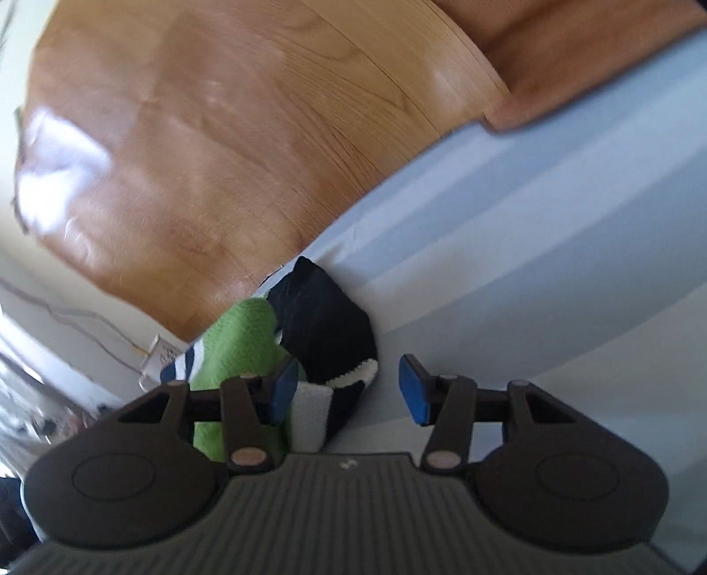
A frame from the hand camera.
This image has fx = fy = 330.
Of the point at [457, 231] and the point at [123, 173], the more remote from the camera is the point at [123, 173].
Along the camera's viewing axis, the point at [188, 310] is 0.593m out.
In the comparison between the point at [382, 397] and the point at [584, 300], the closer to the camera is the point at [584, 300].
